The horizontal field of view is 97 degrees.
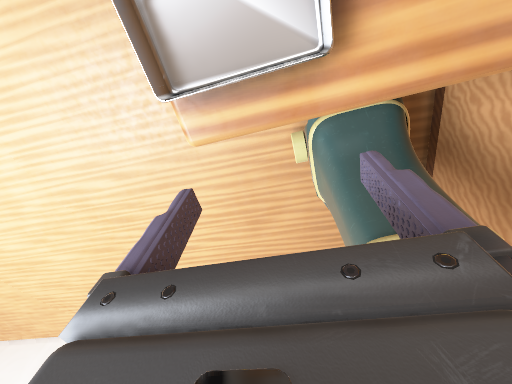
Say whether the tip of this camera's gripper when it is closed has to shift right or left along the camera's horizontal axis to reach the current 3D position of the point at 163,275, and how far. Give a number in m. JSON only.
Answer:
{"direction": "left", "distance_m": 0.041}

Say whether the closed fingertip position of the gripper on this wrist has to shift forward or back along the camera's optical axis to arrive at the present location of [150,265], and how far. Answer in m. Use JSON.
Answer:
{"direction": "back", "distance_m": 0.049}

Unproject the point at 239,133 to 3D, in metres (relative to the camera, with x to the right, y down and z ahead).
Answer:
(-0.026, -0.091, 0.349)

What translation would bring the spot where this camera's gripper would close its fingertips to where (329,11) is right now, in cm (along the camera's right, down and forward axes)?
(6.3, -17.8, 7.7)

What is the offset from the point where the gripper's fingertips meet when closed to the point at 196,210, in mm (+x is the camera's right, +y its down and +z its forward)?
(-53, 18, 4)

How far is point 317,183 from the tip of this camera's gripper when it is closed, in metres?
0.801

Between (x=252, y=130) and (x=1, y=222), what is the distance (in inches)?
86.43

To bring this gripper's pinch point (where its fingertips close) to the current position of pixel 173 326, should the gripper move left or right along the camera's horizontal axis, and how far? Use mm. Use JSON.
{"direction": "left", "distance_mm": 32}

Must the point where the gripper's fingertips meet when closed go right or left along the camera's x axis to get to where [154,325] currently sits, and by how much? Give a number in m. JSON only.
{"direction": "left", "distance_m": 0.037}

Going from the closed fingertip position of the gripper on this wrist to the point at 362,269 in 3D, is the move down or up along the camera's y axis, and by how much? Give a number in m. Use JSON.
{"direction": "down", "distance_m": 0.024}

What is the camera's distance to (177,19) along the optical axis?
276 millimetres

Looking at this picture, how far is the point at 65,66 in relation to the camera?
1028 mm

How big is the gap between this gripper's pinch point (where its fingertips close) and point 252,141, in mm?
1028

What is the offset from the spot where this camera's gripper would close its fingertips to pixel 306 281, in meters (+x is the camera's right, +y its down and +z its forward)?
(0.001, 0.028, -0.096)

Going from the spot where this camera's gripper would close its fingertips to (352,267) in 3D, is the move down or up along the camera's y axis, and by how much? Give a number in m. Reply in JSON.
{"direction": "down", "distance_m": 0.024}

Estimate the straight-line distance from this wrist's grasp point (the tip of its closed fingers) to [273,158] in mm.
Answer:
1053

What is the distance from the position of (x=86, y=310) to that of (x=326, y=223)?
141.2cm

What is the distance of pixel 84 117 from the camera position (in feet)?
3.760

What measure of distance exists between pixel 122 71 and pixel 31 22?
0.386m

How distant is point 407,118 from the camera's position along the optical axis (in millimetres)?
766
